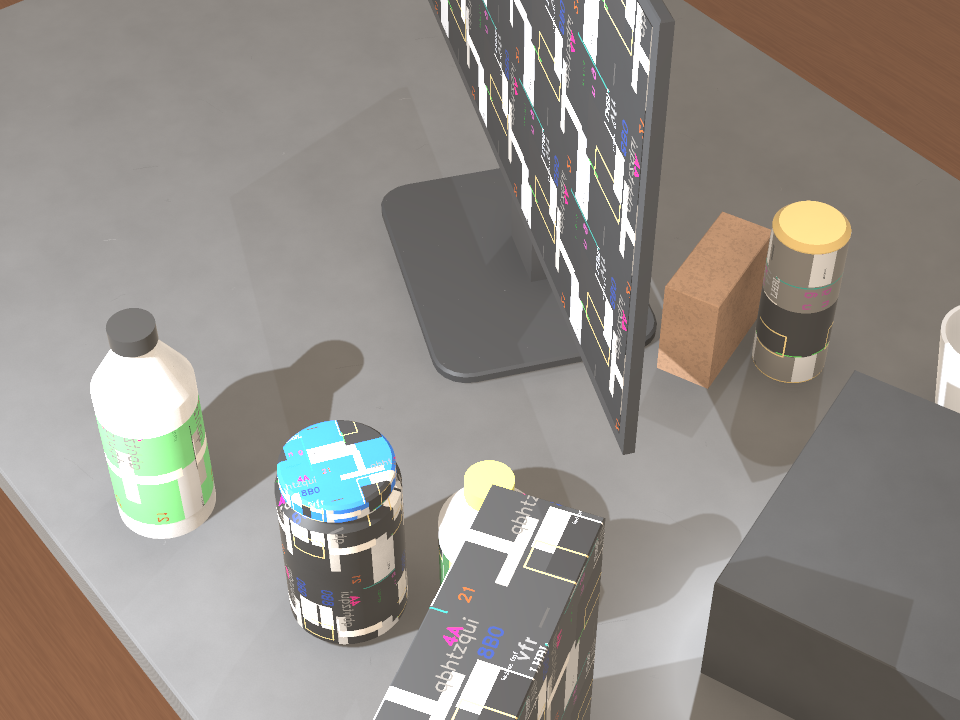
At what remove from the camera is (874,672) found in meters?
0.975

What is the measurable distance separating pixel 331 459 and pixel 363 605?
4.00 inches

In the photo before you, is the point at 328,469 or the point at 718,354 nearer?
the point at 328,469

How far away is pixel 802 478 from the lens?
3.472ft

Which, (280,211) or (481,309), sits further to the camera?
(280,211)

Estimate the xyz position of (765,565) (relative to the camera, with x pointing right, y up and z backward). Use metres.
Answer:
(0.168, -0.121, -1.012)

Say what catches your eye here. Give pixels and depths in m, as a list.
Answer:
- monitor (568,187): 1.095 m
- can (800,290): 1.172 m

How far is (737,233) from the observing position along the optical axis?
123.1 cm

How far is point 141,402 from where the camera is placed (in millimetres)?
1059

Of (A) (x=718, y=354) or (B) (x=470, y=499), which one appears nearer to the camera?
(B) (x=470, y=499)

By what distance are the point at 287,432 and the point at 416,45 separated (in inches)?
18.32

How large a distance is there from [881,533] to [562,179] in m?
0.298

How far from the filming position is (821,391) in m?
1.237

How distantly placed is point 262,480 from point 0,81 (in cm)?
52.5

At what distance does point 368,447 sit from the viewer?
1020 millimetres

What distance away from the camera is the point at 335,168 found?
1.412 m

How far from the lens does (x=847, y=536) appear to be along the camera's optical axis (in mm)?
1027

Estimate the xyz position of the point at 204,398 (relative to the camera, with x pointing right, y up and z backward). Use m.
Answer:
(-0.197, -0.028, -1.234)
